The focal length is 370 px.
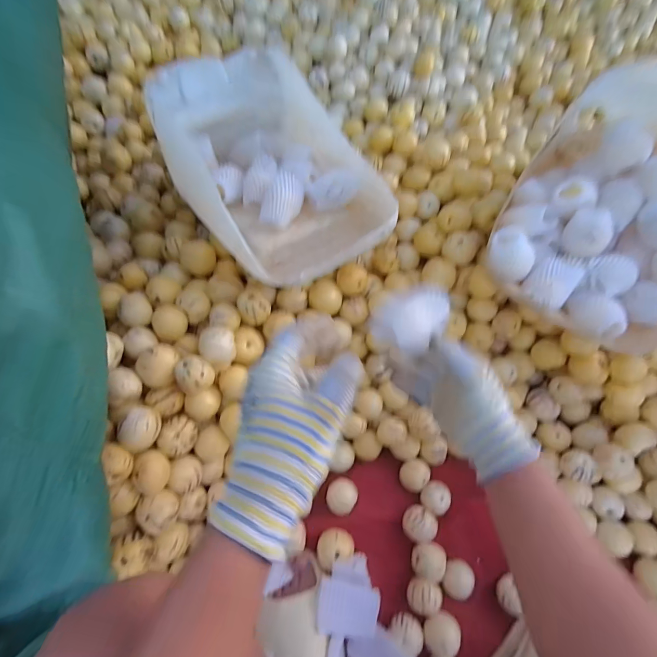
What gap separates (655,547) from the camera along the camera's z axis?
649mm

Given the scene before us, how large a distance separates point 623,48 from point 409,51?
2.265 feet

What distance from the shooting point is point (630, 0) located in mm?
1179

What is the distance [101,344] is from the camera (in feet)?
1.610

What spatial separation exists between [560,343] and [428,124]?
2.040 ft

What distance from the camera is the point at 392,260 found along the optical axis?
0.738m

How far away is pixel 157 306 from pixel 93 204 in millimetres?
421

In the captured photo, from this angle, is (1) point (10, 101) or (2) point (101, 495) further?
(2) point (101, 495)

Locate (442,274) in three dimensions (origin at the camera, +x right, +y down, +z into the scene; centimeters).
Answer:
(22.3, -10.6, 72.3)

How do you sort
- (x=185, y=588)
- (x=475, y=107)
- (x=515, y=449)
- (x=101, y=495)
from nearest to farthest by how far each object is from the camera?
(x=185, y=588) < (x=515, y=449) < (x=101, y=495) < (x=475, y=107)

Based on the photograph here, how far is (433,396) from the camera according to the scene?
0.420 meters

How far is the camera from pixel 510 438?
34.6cm

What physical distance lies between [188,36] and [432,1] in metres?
0.733

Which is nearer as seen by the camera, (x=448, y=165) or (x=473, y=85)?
(x=448, y=165)

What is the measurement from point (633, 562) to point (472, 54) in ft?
4.044

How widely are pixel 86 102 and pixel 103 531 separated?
1.043m

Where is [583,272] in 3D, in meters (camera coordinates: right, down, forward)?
(0.417, -0.091, 0.605)

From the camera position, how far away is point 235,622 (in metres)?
0.226

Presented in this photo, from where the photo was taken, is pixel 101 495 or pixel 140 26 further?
pixel 140 26

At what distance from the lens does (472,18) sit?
3.696ft

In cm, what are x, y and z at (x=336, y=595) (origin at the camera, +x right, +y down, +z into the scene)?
(1.3, 42.4, 58.8)

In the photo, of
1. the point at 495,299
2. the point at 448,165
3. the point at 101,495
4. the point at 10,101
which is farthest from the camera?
the point at 448,165

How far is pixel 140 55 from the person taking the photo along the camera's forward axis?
3.209ft
